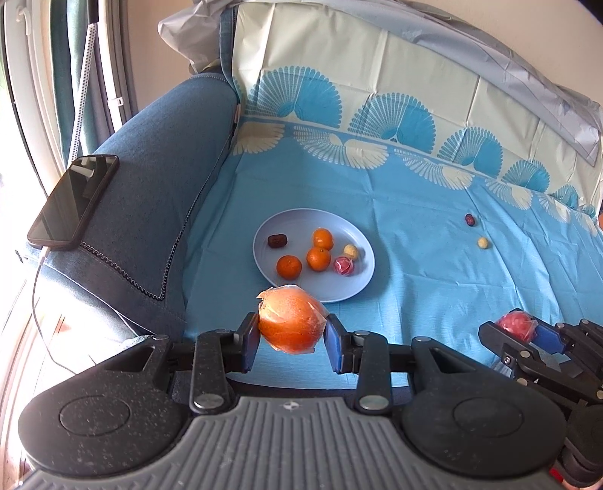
Input: For this image, determine the depth of the point at <488, 382>.
Output: 5.9 centimetres
Input: nearer the camera? the point at <412, 100> or the point at <104, 241>
Output: the point at <104, 241>
Input: What's the extra depth of the point at <379, 242> beyond the point at <88, 286>?
Output: 28.8 centimetres
Input: Find the depth of the point at <219, 129>.
Output: 56.6 centimetres
Input: Measure the point at <412, 100> to the point at <379, 242>, straight line.
Output: 47.9 centimetres
